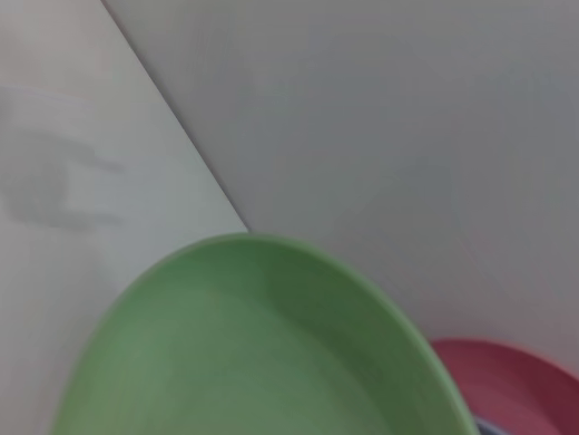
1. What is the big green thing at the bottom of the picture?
A plate or shallow bowl
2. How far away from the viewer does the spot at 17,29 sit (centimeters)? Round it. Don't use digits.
Fifty centimetres
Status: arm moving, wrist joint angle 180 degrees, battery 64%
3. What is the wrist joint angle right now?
180 degrees
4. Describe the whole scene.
A rounded green dish fills much of the lower part of the view, and a reddish-pink rounded item is partly visible at the lower right. Behind them are plain white and grey surfaces that meet along a dark diagonal line. A soft grey shadow falls on the pale surface at the left.
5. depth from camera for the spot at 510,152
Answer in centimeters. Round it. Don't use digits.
Forty-two centimetres
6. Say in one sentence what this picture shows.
A close view of a round green dish, with part of a reddish-pink one beside it, against plain pale surfaces.
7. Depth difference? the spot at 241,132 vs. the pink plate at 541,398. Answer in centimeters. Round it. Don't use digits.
Sixteen centimetres
